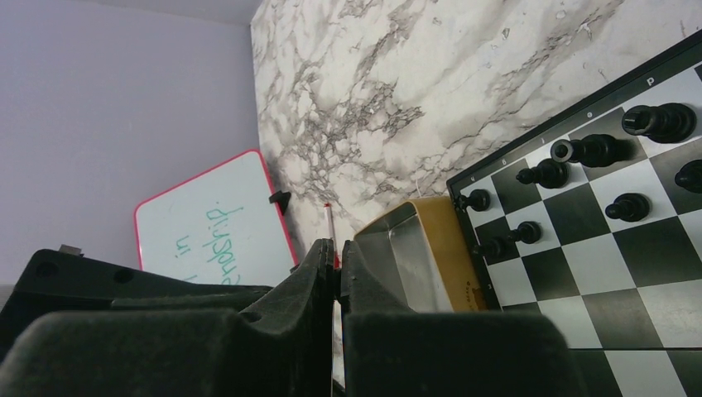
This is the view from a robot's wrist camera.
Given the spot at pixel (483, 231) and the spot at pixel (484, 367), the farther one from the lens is the spot at pixel (483, 231).
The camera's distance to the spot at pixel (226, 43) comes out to 84.5 cm.
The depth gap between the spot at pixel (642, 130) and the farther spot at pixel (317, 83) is 38.7 cm.
